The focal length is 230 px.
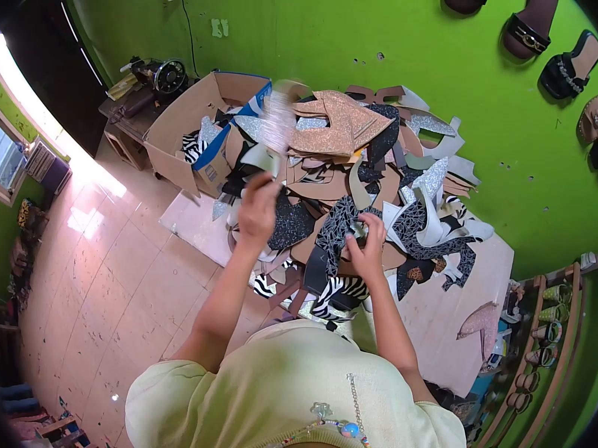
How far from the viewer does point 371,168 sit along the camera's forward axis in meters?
0.53

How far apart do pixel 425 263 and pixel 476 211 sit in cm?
34.0

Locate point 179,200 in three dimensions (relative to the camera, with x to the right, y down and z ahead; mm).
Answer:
(-365, -70, 634)

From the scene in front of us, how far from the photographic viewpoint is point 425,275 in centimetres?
59.7

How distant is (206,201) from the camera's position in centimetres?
64.1

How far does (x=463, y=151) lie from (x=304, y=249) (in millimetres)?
535

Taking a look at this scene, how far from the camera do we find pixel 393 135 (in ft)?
1.75

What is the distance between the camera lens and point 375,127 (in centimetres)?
50.1

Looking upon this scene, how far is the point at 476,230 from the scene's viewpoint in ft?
2.02

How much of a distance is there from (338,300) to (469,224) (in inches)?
21.16

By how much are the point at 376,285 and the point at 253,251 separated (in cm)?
23.6

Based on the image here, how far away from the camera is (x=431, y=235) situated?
1.666 feet

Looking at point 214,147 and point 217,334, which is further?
point 214,147

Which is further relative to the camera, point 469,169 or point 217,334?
point 469,169

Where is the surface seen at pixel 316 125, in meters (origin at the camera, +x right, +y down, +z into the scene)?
(0.046, -0.259, 0.567)

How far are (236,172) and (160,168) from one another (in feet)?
0.78

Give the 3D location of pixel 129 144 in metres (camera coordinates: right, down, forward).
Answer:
(-1.159, -0.539, 1.185)

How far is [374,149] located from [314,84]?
0.33 metres

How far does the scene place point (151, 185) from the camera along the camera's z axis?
140.8 centimetres

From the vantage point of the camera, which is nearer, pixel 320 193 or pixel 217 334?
pixel 217 334

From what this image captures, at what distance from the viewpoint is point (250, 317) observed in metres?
1.25
